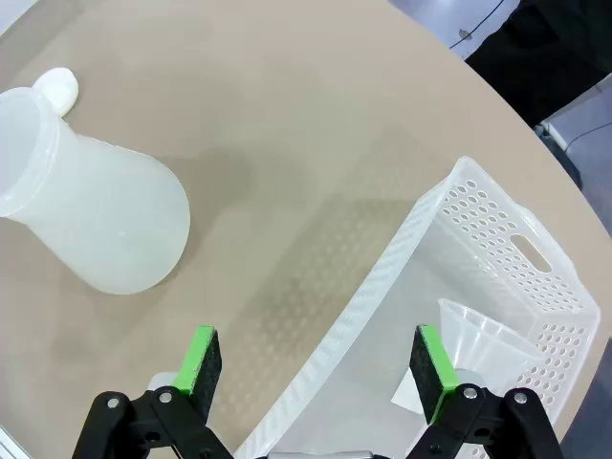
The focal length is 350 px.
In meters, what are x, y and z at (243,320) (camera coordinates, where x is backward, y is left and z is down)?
(-0.252, 0.049, 0.065)

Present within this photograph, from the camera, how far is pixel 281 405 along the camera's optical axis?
0.720 ft

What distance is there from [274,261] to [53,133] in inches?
7.46

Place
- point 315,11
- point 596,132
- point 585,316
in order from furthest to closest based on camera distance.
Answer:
point 596,132 → point 315,11 → point 585,316

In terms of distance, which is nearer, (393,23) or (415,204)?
(415,204)

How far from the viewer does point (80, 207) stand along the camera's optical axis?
0.396 feet

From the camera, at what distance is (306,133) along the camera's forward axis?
0.28m

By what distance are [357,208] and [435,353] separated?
7.08 inches

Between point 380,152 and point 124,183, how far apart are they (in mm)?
208

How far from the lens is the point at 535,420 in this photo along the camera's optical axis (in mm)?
69

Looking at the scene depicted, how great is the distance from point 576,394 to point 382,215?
34.4cm

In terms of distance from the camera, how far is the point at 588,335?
0.23m

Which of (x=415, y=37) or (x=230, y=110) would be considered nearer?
(x=230, y=110)

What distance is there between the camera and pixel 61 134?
0.10 meters

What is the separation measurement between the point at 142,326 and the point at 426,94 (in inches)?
12.80

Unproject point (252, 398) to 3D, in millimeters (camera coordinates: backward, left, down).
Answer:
(-246, 43, 127)

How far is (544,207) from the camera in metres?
0.32

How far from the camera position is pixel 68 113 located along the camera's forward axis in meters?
0.24

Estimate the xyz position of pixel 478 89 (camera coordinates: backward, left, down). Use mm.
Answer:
(-322, -184, -156)

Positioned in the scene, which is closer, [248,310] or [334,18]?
[248,310]

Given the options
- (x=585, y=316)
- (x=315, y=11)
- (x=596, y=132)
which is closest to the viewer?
(x=585, y=316)

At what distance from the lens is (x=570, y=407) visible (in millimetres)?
298

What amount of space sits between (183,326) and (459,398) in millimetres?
211
